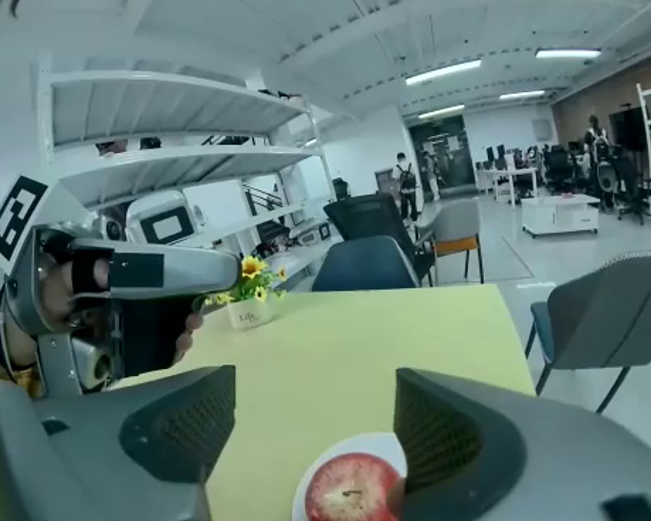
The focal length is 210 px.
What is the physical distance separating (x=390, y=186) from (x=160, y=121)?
473.9cm

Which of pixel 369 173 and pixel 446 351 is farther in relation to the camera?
pixel 369 173

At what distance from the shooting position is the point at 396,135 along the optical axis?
4.535m

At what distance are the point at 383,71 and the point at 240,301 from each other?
14.662 feet

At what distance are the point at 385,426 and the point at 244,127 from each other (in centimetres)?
228.1

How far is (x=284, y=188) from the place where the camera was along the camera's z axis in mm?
2344

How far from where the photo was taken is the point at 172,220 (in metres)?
0.865

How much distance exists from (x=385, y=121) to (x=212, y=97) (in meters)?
4.625

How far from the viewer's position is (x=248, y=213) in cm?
430.0

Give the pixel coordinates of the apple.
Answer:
[349, 498]

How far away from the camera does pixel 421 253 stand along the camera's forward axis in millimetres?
1656

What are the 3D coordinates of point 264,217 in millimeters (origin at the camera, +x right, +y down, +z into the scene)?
(-376, -266, 1280)

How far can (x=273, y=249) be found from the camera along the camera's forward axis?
229.7cm

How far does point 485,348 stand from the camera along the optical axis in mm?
275

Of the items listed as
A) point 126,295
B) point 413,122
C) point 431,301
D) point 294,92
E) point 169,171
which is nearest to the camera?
point 126,295

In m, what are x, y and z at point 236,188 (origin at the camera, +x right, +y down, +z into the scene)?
(-1.889, -1.554, 4.217)

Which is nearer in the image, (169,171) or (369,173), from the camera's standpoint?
(169,171)

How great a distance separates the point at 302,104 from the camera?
178.0cm
